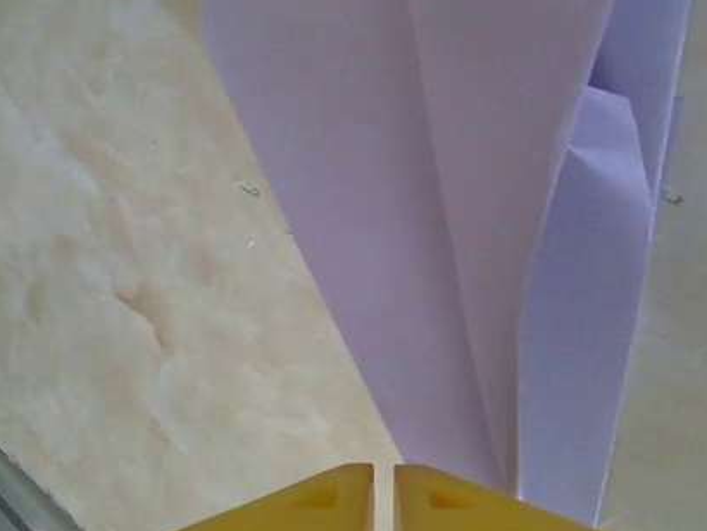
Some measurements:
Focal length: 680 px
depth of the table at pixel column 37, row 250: 8.4in
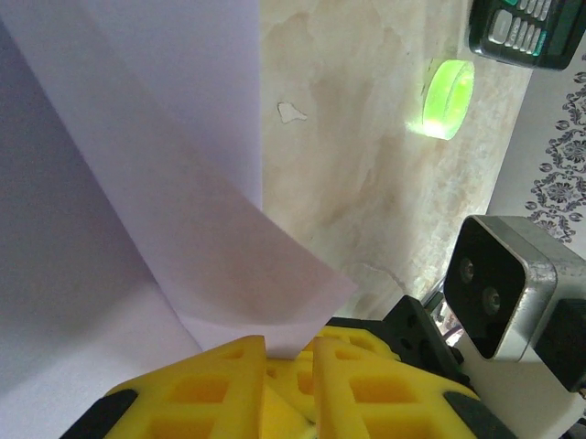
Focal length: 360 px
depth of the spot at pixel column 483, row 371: 5.6in
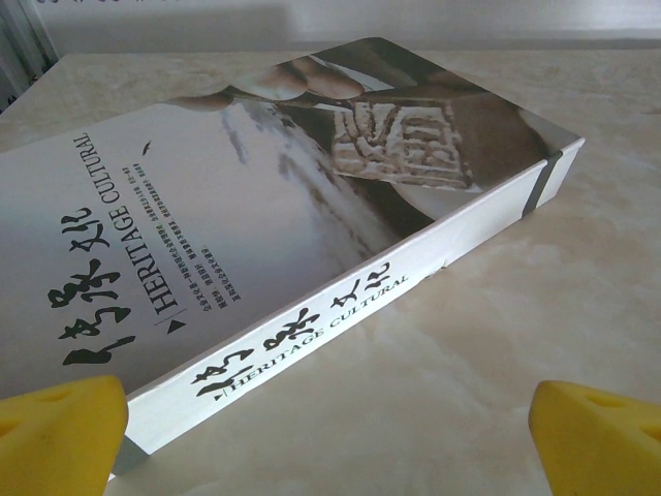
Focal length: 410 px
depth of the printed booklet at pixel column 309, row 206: 7.1in
